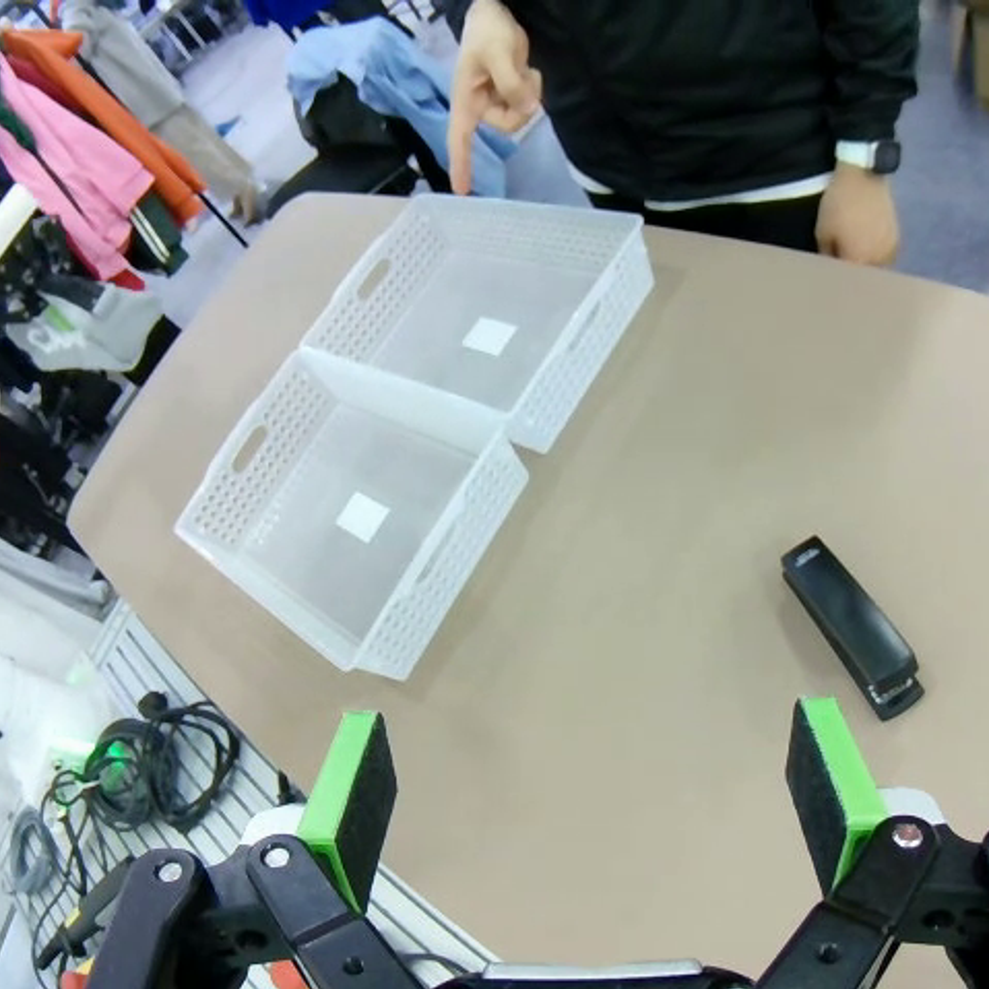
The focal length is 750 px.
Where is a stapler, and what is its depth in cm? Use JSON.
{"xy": [851, 626], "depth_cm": 40.3}
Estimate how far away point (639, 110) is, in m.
0.638
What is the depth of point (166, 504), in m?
0.794
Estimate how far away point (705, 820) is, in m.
0.434
